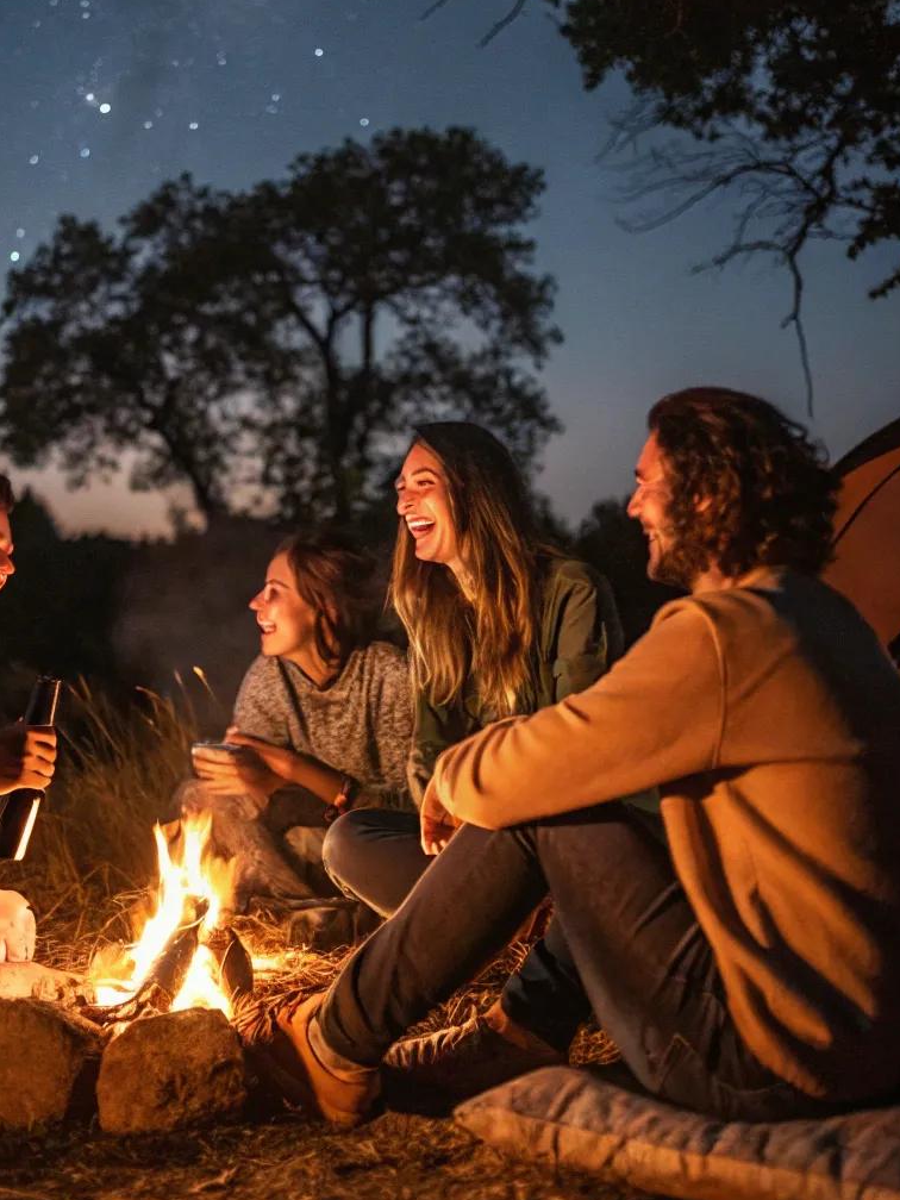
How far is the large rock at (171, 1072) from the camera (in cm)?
307.4
